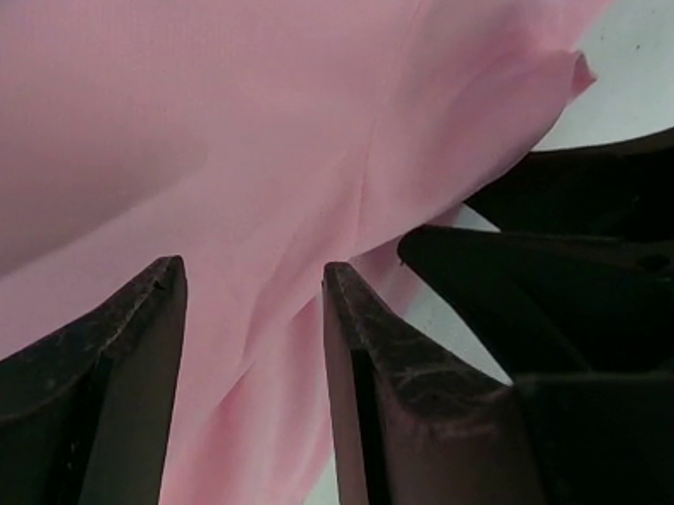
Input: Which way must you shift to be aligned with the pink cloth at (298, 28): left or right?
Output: right
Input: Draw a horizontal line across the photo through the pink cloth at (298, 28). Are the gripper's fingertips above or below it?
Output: below
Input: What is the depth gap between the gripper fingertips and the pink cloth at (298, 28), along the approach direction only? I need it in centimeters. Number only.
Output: 8.8
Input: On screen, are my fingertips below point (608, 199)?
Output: yes
